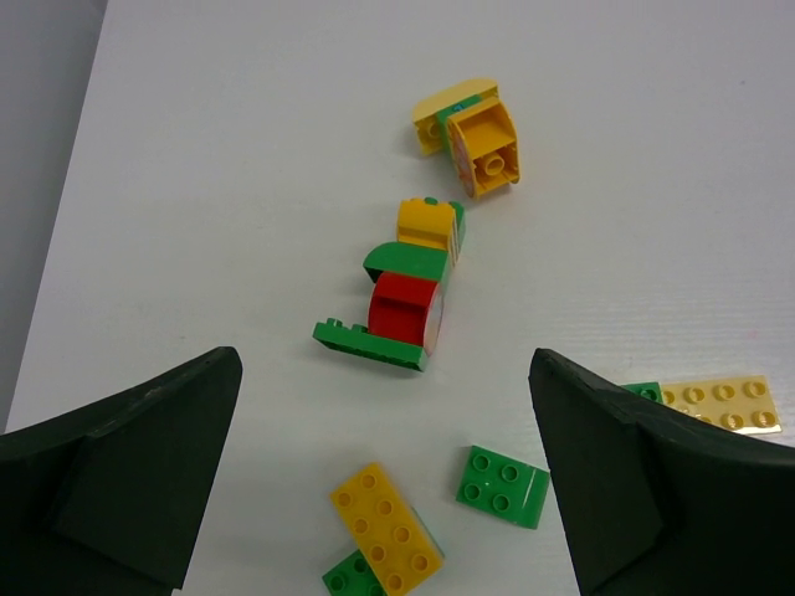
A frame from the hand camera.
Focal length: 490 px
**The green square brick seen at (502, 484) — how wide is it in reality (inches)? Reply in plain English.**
The green square brick seen at (502, 484) measures 1.2 in across.

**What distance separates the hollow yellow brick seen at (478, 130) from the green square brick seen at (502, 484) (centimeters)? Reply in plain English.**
Measured in 3D, the distance from the hollow yellow brick seen at (478, 130) to the green square brick seen at (502, 484) is 21.0 cm.

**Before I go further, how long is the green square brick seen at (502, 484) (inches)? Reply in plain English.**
In real life, the green square brick seen at (502, 484) is about 1.8 in long.

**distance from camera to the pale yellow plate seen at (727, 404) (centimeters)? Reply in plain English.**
In this image, the depth of the pale yellow plate seen at (727, 404) is roughly 26.7 cm.

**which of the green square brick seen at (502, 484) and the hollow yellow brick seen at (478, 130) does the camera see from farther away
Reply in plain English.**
Checking the green square brick seen at (502, 484) against the hollow yellow brick seen at (478, 130), the farther from the camera turns out to be the hollow yellow brick.

